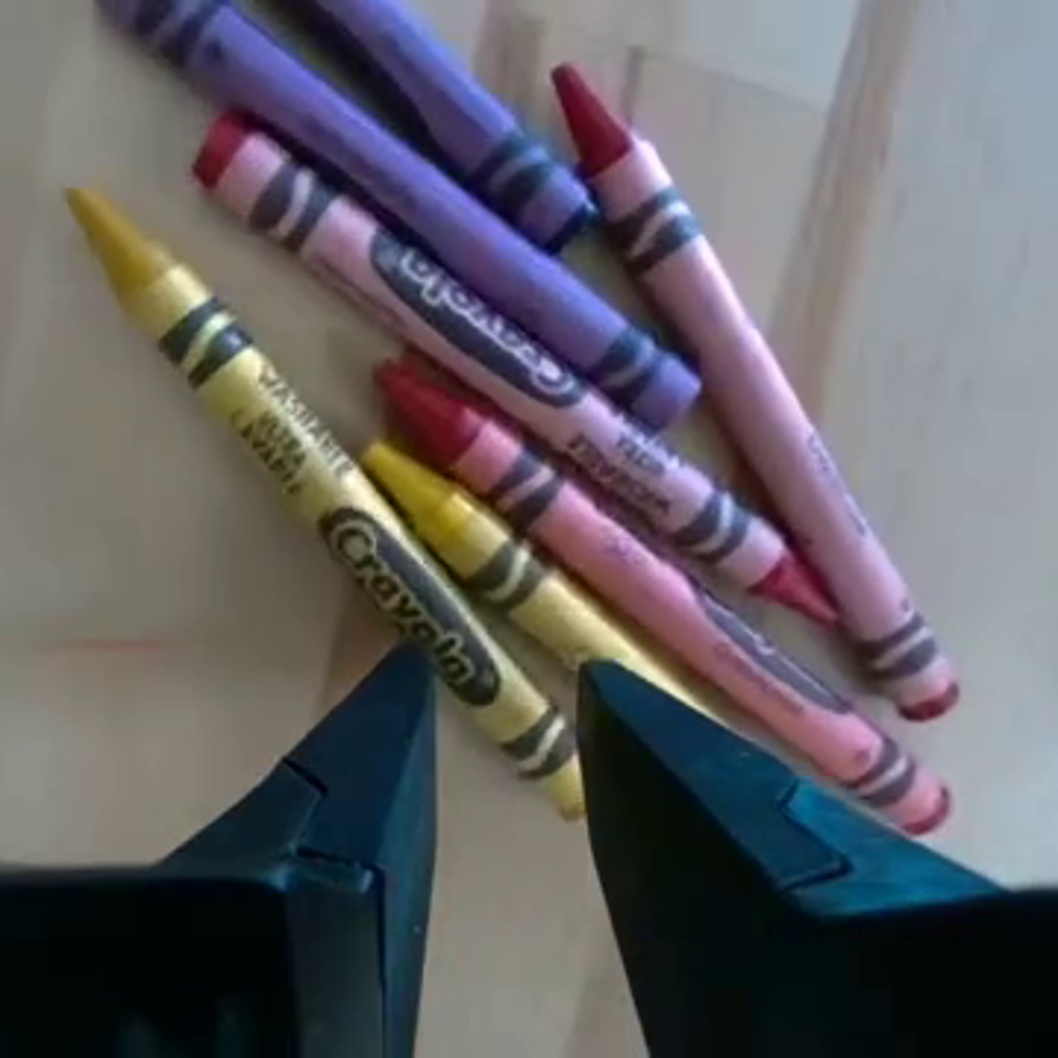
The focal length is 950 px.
Input: After turning the picture upside down, would the purple crayon located at (433, 92) end up nearer the top edge than the yellow wax crayon located at (498, 571)?
Output: no
Input: Sweeping your gaze from the left side of the picture, which of the red crayon located at (653, 230) or the purple crayon located at (433, 92) would you notice later?
Output: the red crayon
Input: If a sideways scanning beam hits the red crayon located at (653, 230) after the purple crayon located at (433, 92), is it travelling toward the left or right?
Output: right
